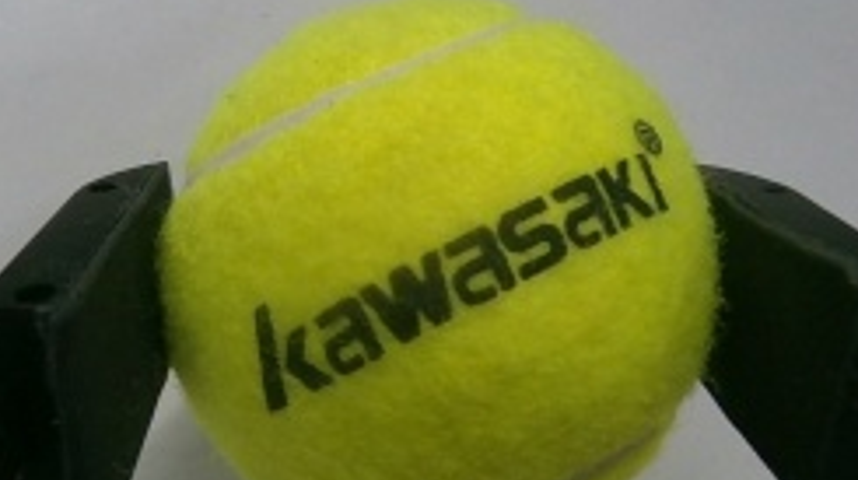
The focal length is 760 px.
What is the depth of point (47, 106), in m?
0.16
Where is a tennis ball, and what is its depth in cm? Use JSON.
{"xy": [443, 268], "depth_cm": 7.6}
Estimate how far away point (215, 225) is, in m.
0.09
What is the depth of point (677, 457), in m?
0.14
